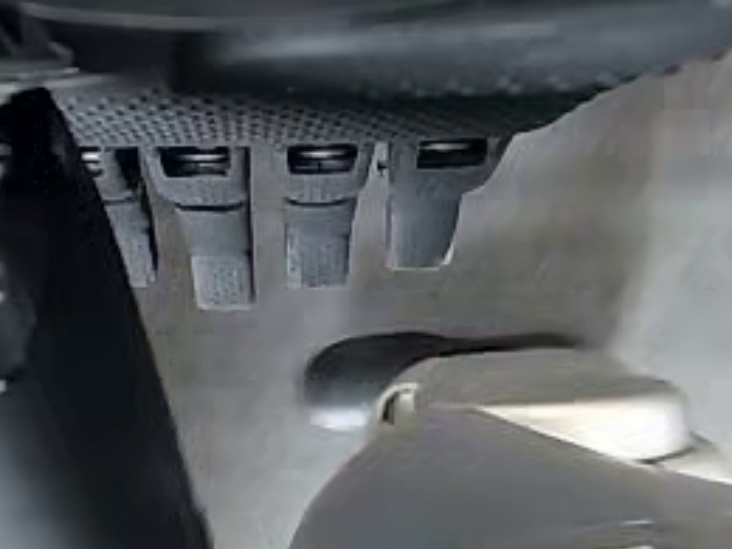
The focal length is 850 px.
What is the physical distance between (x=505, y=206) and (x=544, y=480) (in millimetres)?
453

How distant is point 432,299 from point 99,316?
0.543 metres

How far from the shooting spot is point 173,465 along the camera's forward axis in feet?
0.269

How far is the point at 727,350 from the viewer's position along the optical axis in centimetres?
57.1

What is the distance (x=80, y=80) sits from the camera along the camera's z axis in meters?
0.071

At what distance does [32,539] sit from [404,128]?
53 millimetres

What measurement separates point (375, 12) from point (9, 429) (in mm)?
41

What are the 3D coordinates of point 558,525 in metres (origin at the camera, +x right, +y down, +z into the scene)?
(0.031, 0.041, 0.143)

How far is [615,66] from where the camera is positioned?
0.239ft

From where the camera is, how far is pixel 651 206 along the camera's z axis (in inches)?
22.95

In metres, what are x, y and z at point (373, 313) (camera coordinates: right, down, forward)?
(0.004, 0.029, 0.616)

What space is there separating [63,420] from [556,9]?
48mm

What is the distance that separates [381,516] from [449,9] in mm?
122

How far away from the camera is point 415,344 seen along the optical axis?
0.605m

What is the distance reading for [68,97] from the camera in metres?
0.074

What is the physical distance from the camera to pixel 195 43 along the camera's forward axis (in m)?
0.067

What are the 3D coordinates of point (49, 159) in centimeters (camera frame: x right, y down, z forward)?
(-2.5, -0.9, 6.7)

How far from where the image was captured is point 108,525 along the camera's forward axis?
0.237 ft
